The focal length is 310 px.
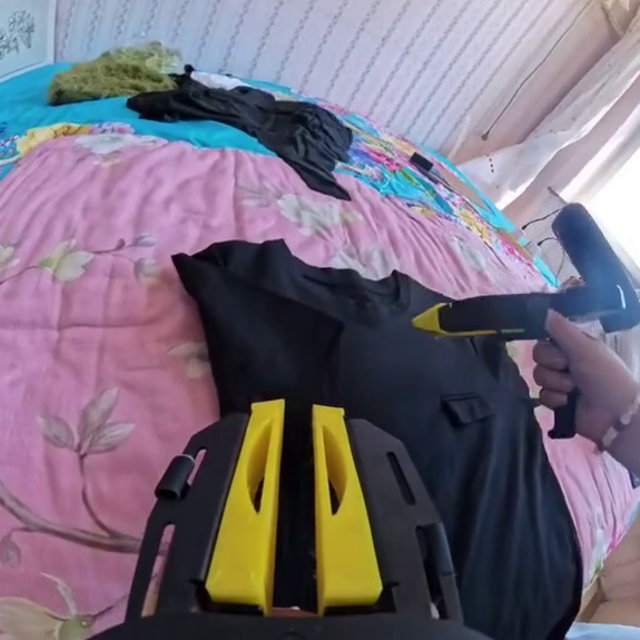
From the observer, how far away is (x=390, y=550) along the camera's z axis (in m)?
0.058

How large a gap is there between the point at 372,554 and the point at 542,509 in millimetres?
440

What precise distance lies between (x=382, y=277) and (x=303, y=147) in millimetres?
460

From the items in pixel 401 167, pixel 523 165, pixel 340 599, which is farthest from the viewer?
pixel 523 165

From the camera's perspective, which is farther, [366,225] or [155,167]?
[366,225]

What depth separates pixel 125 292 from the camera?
10.70 inches

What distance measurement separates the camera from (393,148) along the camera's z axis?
1.348 meters

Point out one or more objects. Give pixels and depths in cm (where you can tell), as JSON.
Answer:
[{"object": "loose black garment", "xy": [266, 119]}, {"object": "pink flowered bedspread", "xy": [43, 392], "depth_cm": 17.8}, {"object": "black short-sleeve shirt", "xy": [344, 360]}]

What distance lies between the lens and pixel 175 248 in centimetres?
34.0

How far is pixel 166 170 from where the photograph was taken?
449mm

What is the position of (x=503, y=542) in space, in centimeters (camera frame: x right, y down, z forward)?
(21.4, 23.2, 25.5)

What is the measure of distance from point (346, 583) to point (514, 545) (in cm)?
36.4

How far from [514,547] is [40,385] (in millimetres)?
504

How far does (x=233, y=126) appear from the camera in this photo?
731 mm

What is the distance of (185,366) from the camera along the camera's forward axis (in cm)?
24.3

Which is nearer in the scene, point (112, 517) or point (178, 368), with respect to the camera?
point (112, 517)

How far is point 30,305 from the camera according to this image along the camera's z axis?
22.0 centimetres

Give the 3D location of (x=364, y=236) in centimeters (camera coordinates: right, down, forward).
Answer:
(7.9, -15.0, 55.9)
